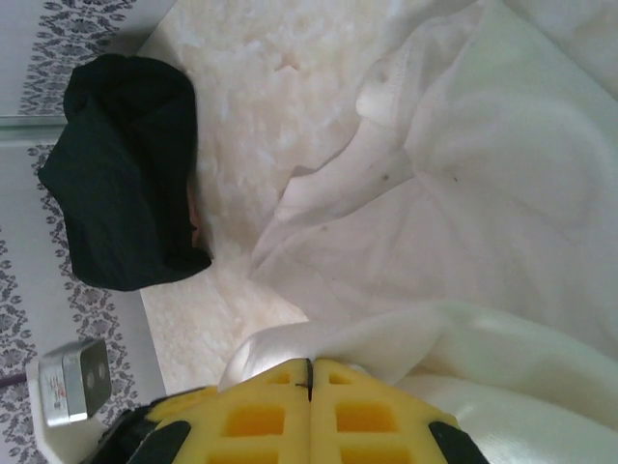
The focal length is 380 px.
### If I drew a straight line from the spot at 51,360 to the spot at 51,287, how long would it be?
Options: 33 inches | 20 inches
20 inches

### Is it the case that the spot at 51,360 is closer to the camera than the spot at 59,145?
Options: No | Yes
Yes

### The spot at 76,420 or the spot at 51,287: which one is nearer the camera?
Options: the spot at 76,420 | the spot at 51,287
the spot at 76,420

